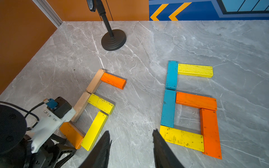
[request] Tell me the horizontal and vertical moves to align the end effector with the adjacent yellow base bar at x=182, y=138.
[reply] 11.3 centimeters to the right, then 11.3 centimeters down
[request] In the direction the gripper is pointing, how far off is the adjacent yellow base bar at x=182, y=138?
[reply] 7.5 centimeters
